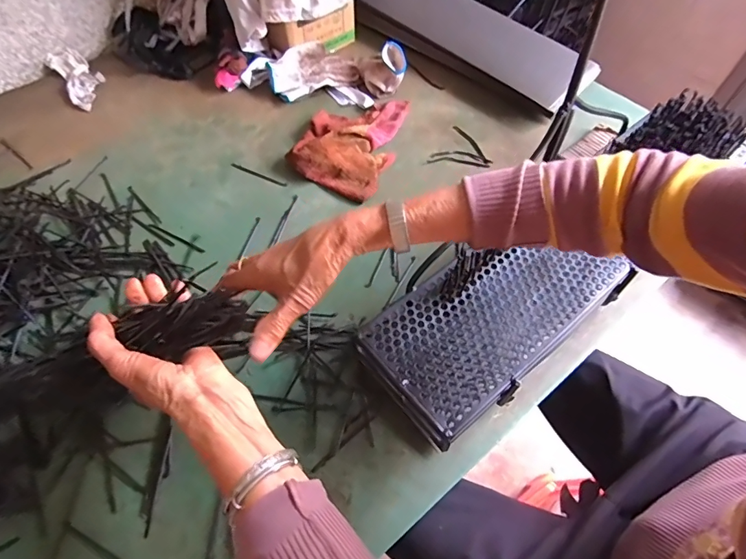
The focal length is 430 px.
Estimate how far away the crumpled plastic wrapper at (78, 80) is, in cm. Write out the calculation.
Edge pixels: (48, 53), (95, 97)
Physical size ≈ 12.7 cm
Size in pixels = √((95 - 48)² + (97 - 53)²) = 64 px
Distance = focal length × physical size / size in pixels = 430 × 12.7 / 64 = 85.3 cm
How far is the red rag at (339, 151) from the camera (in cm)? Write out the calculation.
Edge pixels: (403, 100), (344, 197)
Physical size ≈ 19.6 cm
Size in pixels = √((403 - 344)² + (197 - 100)²) = 114 px
Distance = focal length × physical size / size in pixels = 430 × 19.6 / 114 = 73.9 cm
